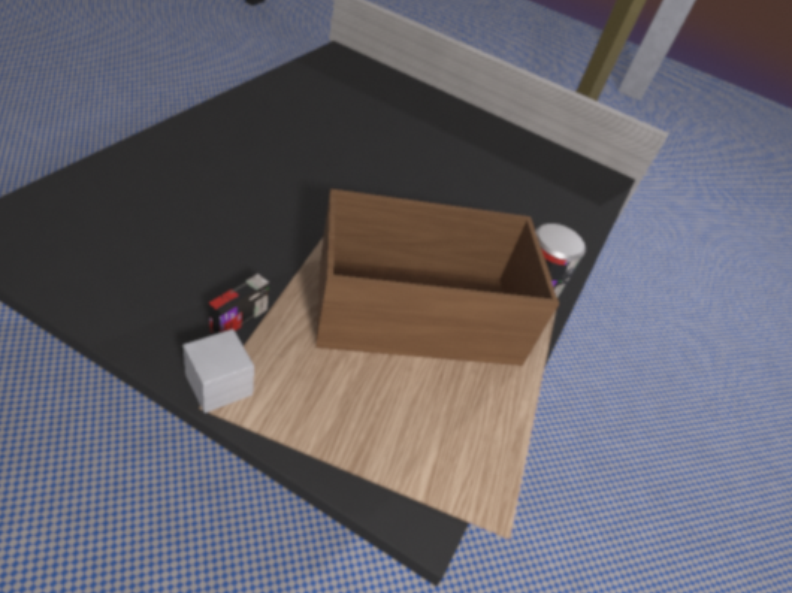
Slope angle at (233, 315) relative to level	90°
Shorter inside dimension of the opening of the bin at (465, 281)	15.4 cm
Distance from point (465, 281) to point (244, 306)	33.0 cm
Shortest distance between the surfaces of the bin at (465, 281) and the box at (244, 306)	6.6 cm
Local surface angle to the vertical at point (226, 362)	90°
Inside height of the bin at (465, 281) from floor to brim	11.7 cm
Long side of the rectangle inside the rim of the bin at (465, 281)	26.5 cm
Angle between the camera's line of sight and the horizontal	44°
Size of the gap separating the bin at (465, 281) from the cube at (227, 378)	9.8 cm
